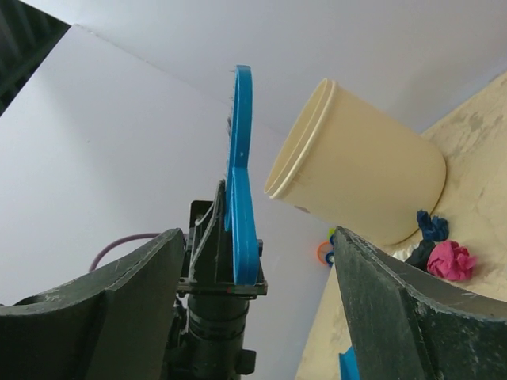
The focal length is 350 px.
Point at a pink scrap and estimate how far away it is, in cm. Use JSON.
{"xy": [451, 263], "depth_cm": 39.9}
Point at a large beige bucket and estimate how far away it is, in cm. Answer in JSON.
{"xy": [358, 170], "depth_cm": 52.6}
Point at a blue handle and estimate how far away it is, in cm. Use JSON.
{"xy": [239, 221], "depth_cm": 15.1}
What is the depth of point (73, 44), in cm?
93.2
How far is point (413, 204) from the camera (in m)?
0.55
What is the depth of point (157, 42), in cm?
87.7
